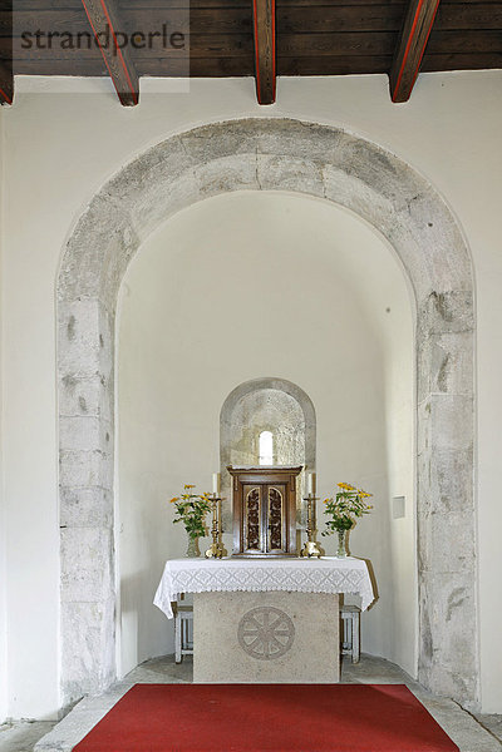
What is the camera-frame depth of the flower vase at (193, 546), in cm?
742.6
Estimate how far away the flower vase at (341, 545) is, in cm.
725.4
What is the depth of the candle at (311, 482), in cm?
721.9
